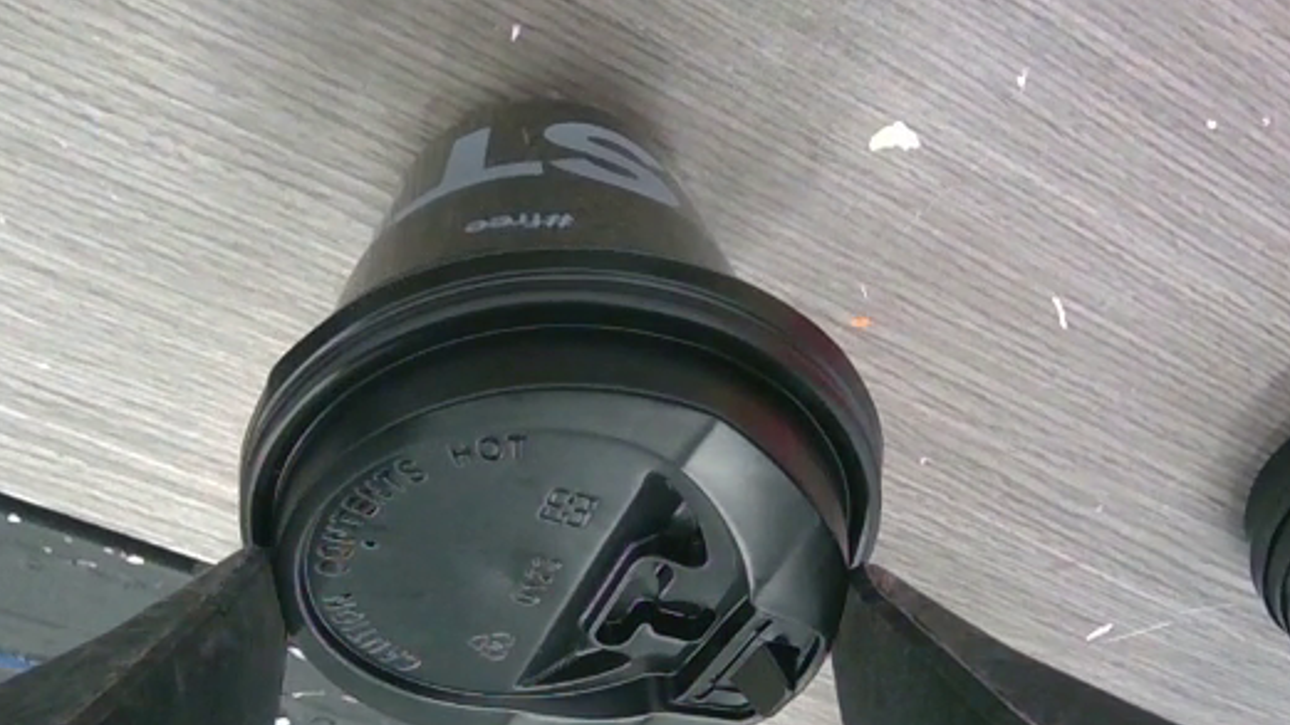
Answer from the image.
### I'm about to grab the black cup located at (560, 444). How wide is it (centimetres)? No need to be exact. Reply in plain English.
For the black cup located at (560, 444), the width is 8 cm.

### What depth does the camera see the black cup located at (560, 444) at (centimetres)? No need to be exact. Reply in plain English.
The camera sees the black cup located at (560, 444) at a depth of 13 cm.

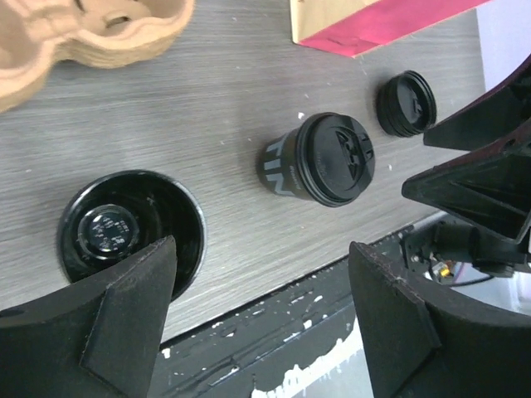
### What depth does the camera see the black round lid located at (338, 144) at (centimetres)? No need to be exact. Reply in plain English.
The camera sees the black round lid located at (338, 144) at a depth of 33 cm.

